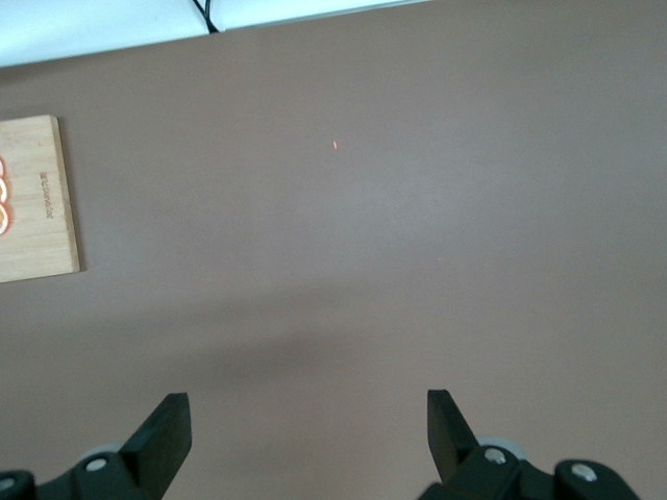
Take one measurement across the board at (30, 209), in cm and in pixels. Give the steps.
Physical size ≈ 23.6 cm
Edges: (18, 118), (40, 276)
Size in the image = √((40 − 18)² + (276 − 118)²) = 160 px
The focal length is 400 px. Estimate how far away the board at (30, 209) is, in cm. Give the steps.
Depth = focal length × physical size / size in the image = 400 × 23.6 / 160 = 59.0 cm
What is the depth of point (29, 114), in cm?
60.7
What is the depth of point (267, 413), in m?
0.61
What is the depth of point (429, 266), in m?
0.60
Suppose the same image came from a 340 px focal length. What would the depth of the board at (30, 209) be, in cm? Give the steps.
Depth = focal length × physical size / size in the image = 340 × 23.6 / 160 = 50.2 cm
